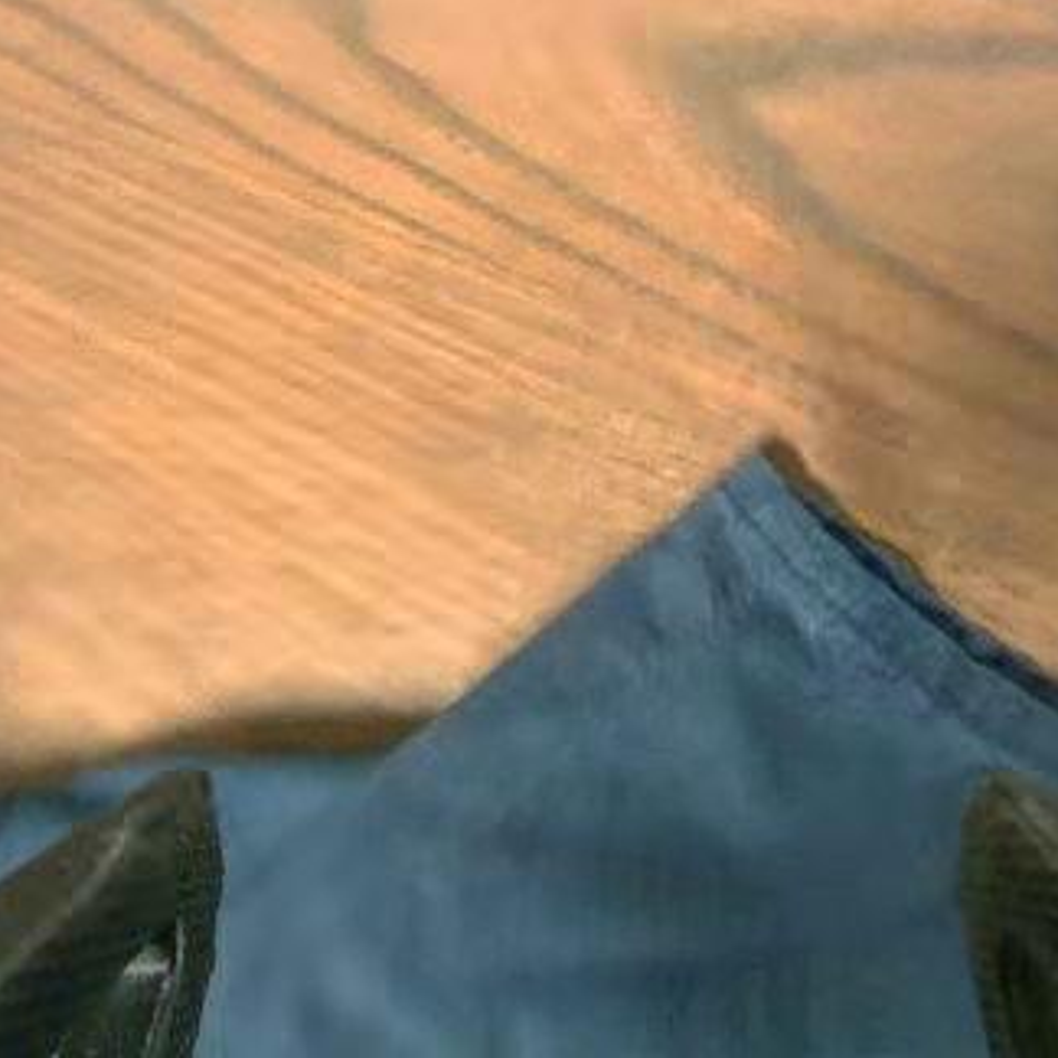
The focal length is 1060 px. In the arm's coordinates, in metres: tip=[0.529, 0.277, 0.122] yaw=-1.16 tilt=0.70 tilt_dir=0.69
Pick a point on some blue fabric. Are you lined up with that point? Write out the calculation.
Blue fabric: at (635, 873)
Where the gripper would land if lowered straight down: (730, 780)
Gap right in the image ≈ -0.020 m
Gap up in the image ≈ -0.019 m
Image right, in the arm's axes = (cos(yaw), sin(yaw)) = (cos(-1.16), sin(-1.16)) = (0.399, -0.917)
Image up, in the arm's axes = (-sin(yaw), cos(yaw)) = (0.917, 0.399)
Move = gap right × image right + gap up × image up = -0.020 × (0.399, -0.917) + (-0.019) × (0.917, 0.399) = (-0.025, 0.011) m
Target = tip + move = (0.529, 0.277) + (-0.025, 0.011) = (0.504, 0.288) m
Length of the move = √((-0.025)² + 0.011²) = 0.027 m
Lined up (within 0.02 m)? 0.027 ≥ 0.02, so no
